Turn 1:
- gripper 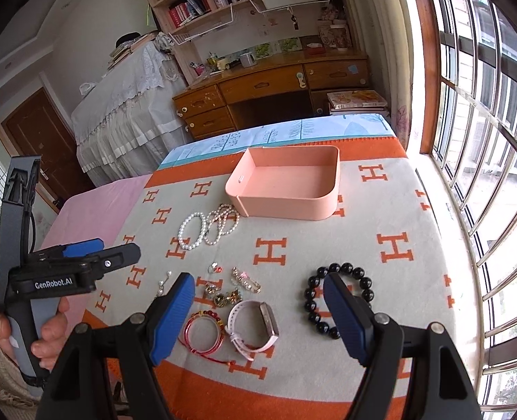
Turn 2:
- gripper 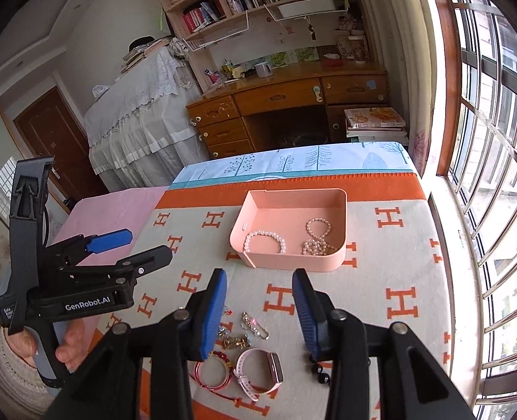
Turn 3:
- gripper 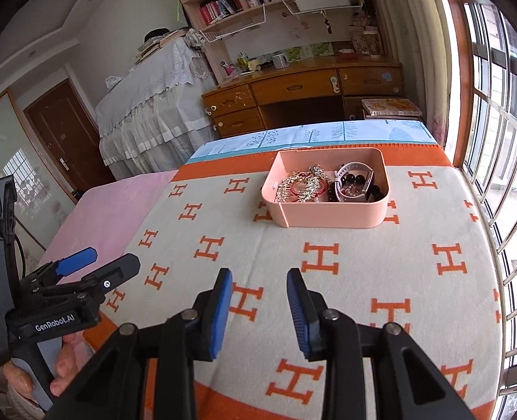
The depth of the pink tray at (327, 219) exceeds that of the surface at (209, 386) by 9cm.
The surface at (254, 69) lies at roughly 129cm from the camera.
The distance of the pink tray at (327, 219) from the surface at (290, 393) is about 21cm.
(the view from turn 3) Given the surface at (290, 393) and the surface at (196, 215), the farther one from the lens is the surface at (196, 215).
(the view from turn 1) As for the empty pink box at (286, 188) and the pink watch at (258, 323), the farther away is the empty pink box.
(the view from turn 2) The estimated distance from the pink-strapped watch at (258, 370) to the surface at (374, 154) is 49cm.
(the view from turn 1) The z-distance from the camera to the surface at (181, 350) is 23cm.
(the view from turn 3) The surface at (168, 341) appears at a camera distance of 6cm.
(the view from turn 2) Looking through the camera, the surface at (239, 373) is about 22cm away.
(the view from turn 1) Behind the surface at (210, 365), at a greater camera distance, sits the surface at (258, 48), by 104cm.
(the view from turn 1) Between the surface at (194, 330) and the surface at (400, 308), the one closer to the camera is the surface at (400, 308).
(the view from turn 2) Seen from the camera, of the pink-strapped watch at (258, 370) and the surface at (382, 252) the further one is the surface at (382, 252).
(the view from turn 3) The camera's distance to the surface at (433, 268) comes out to 18cm.
